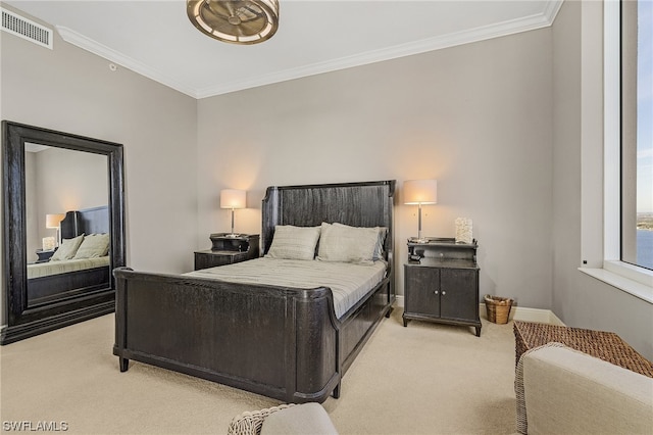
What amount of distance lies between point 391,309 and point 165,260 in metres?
3.16

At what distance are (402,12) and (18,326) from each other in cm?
465

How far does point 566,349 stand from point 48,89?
4.54 m

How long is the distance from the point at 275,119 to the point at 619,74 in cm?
351

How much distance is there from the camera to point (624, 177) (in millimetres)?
2127

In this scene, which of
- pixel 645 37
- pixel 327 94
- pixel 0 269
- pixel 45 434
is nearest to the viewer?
pixel 45 434

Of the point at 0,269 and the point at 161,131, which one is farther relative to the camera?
the point at 161,131

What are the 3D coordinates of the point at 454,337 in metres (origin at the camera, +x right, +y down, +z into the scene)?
(1.16, 1.09, 2.74)

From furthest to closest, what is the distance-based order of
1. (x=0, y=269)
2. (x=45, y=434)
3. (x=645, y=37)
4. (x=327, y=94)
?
1. (x=327, y=94)
2. (x=0, y=269)
3. (x=645, y=37)
4. (x=45, y=434)

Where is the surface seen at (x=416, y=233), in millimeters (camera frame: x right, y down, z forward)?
(1056, 185, 3531)

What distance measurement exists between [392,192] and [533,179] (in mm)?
1405

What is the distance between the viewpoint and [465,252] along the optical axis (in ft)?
10.2

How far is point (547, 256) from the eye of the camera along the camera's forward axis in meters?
3.03

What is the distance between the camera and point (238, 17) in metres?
2.04

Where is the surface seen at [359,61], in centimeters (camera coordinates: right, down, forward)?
(41, -193, 374)

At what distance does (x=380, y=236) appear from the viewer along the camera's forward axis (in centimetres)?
335

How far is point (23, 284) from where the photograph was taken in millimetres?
2861

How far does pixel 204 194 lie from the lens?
4.77m

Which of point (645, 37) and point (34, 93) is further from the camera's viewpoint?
point (34, 93)

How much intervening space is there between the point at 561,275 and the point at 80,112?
17.0ft

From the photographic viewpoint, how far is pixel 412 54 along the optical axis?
353 cm

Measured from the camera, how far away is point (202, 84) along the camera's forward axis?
14.7 ft

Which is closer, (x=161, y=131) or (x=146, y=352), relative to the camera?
(x=146, y=352)
